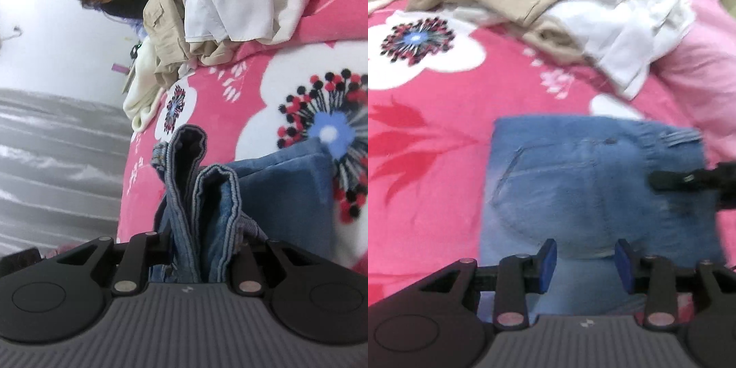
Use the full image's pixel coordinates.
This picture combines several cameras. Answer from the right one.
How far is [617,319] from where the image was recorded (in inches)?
2.30

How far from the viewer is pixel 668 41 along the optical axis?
1.256ft

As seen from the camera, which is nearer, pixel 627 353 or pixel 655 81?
pixel 627 353

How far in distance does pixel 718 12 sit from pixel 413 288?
0.699 meters

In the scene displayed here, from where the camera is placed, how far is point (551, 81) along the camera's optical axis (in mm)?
351

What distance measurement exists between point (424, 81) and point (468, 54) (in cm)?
8.4

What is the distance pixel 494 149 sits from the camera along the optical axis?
24.1 cm

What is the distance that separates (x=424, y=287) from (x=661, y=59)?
1.726ft

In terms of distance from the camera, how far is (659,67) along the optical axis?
0.442 m

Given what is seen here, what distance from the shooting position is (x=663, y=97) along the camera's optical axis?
431mm

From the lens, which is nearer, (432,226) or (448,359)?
(448,359)

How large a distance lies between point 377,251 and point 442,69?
0.790 feet

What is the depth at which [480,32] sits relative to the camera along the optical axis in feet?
1.122

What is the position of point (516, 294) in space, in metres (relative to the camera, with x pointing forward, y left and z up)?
(0.073, 0.012, -0.034)

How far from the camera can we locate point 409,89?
0.265m

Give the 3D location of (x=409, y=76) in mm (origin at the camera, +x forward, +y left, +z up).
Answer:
(273, 194, 139)

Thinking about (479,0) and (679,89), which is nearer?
(479,0)

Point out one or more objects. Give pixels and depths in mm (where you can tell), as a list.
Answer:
- jeans (594, 184)
- pink bedspread (413, 157): 235 mm
